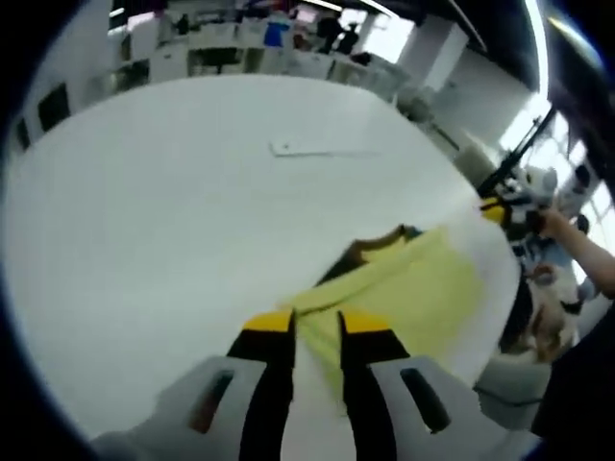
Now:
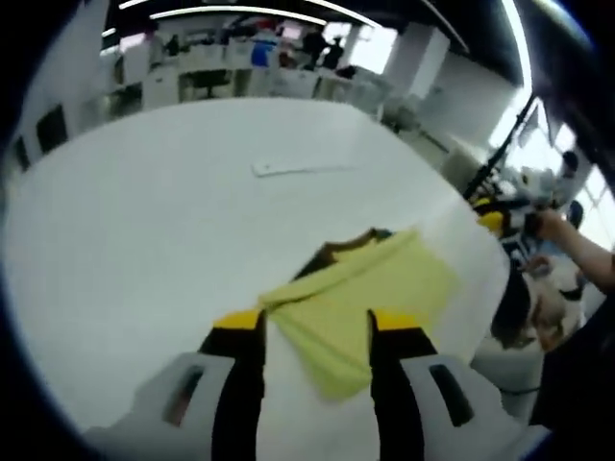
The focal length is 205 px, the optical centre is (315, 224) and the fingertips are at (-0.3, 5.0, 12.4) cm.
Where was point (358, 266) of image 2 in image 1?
[389, 268]
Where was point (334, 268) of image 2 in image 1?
[365, 270]
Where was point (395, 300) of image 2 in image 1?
[422, 309]
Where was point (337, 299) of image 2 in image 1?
[367, 305]
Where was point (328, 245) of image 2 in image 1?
[357, 242]
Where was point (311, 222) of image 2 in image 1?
[337, 213]
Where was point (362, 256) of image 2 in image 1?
[392, 257]
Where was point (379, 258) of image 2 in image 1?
[408, 260]
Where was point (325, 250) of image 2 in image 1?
[354, 248]
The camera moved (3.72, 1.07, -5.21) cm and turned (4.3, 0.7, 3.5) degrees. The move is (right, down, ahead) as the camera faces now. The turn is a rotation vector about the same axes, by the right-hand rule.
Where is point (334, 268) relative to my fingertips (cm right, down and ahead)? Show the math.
Same point in image 1: (365, 270)
Lens distortion: small
Corrected for the turn = (365, 270) rotated by (-4.3, -0.7, -3.5) degrees = (367, 283)
Shift in x = 367 - 334 = 33 px
Pixels from centre = 367 - 315 = 52 px
Depth = (focal length * move right - pixels from centre * move ahead) / shift = (205 * 3.72 - 52 * (-5.21)) / 33 = (762.6 - (-270.92)) / 33 = 1033.52 / 33 = 31.3 cm
Right of the camera: about 3.1 cm
Down from the camera: about 6.8 cm
Offset = (right, down, depth) - fingertips = (3.1, 6.8, 31.3) - (-0.3, 5.0, 12.4) = (3.4, 1.8, 18.9) cm
Between the fingers? no
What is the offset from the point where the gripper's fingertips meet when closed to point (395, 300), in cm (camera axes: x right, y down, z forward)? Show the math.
Same point in image 1: (422, 309)
Lens distortion: too large to triangulate
Estimated depth: about 31.0 cm
Right of the camera: about 13.6 cm
Down from the camera: about 12.7 cm
Offset = (right, down, depth) - fingertips = (13.6, 12.7, 31.0) - (-0.3, 5.0, 12.4) = (13.9, 7.7, 18.6) cm
Between the fingers? no
